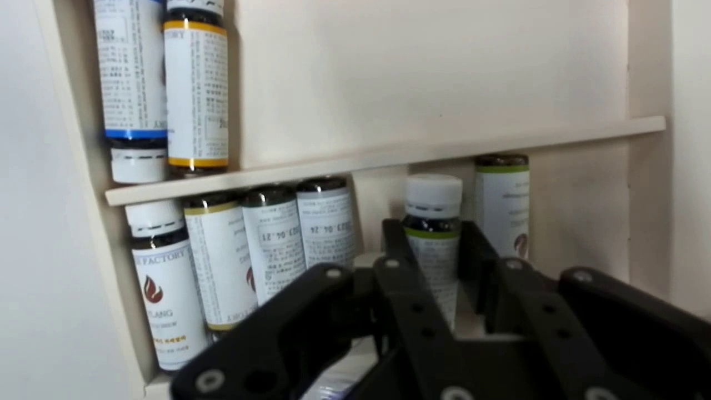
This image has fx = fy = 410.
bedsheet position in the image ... No bedsheet in this image.
the spot at pixel 406,88 to the spot at pixel 689,334 straight line (centimeters) ... 13.8
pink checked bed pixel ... Not found.
the bottle located at 435,245 depth (from camera) (centimeters) ... 15.7
depth of the spot at pixel 459,173 (centimeters) ... 19.5
